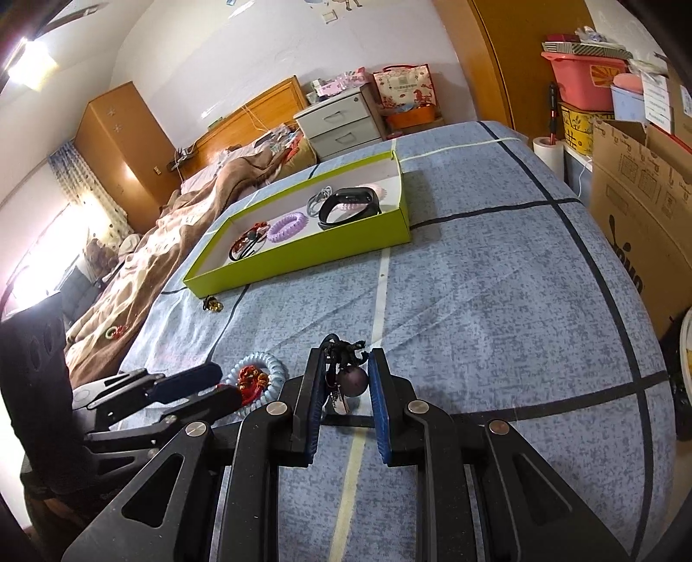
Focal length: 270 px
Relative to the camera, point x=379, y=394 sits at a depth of 9 centimeters.
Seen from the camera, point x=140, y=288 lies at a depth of 65 centimeters.
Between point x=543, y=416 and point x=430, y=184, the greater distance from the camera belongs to point x=430, y=184.
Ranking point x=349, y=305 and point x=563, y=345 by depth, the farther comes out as point x=349, y=305.
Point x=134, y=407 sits 13 centimeters from the camera.
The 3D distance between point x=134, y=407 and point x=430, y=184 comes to 34 centimeters.
